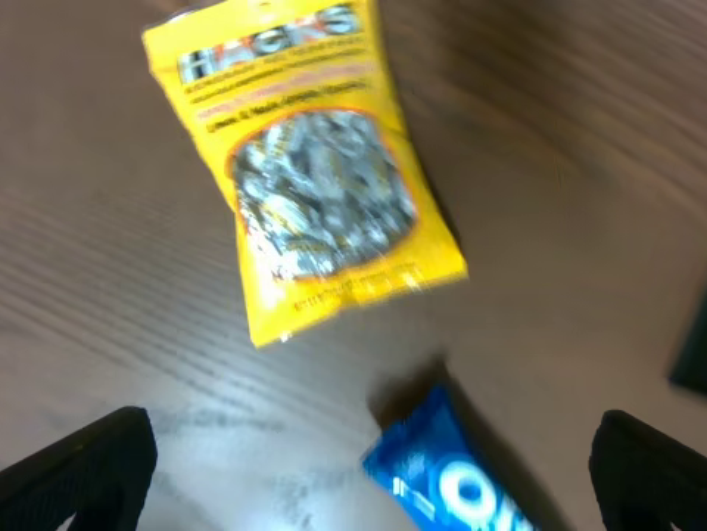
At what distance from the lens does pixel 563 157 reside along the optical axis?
0.26m

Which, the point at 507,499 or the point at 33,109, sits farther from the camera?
the point at 33,109

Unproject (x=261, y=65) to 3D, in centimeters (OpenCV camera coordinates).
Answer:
(-4.3, -9.4, 22.6)

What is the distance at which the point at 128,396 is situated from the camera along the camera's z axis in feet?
0.82

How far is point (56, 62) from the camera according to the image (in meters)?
0.25

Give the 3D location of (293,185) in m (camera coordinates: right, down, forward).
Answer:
(-0.028, -0.038, 0.225)

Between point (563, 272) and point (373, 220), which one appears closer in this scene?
point (373, 220)

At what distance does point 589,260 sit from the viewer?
256 mm

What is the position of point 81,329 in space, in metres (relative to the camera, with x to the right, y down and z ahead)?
(-0.139, 0.033, 0.248)

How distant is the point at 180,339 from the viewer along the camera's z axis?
9.83 inches

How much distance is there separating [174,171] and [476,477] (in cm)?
21.0

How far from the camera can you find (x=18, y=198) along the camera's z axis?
24.6 centimetres

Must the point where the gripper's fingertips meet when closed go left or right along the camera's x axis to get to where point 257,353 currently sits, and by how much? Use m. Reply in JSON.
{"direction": "left", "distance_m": 0.052}

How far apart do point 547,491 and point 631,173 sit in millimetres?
180

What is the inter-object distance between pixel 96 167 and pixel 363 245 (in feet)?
0.47

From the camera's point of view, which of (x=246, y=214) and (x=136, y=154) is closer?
(x=246, y=214)

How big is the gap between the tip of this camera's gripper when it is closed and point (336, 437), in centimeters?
16.8

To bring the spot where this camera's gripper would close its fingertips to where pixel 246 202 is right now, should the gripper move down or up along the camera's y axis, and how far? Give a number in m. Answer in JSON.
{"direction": "up", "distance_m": 0.063}

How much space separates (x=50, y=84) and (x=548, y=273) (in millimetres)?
277

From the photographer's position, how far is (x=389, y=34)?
0.826 feet

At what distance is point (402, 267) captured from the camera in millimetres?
232

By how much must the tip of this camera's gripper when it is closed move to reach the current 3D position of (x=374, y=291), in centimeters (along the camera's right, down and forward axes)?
(0.9, -2.1, 13.9)

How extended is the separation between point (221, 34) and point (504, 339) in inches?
8.35

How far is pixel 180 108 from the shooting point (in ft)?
0.74

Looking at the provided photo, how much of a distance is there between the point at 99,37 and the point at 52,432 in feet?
0.67
